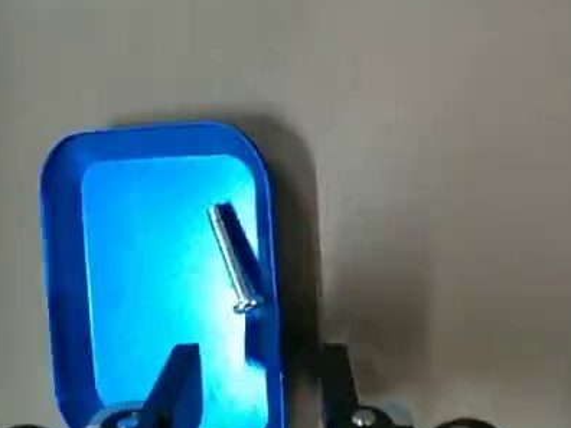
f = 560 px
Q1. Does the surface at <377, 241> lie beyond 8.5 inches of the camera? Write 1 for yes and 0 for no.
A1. 0

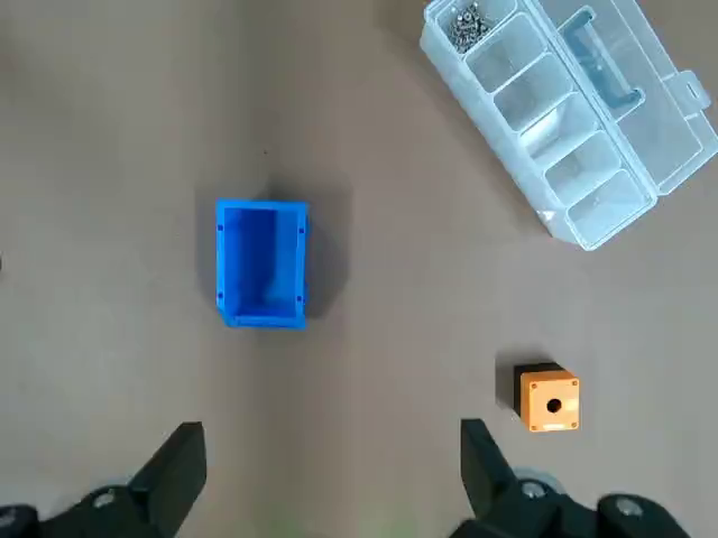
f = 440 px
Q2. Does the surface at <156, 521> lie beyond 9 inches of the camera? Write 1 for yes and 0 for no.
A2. 0

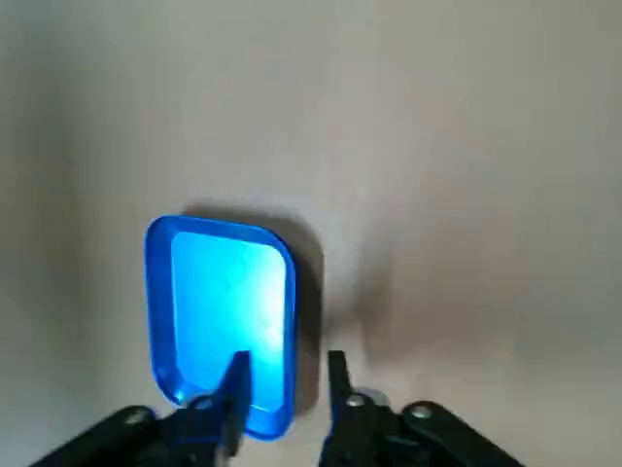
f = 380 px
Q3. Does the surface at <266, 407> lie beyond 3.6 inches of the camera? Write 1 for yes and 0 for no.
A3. 1

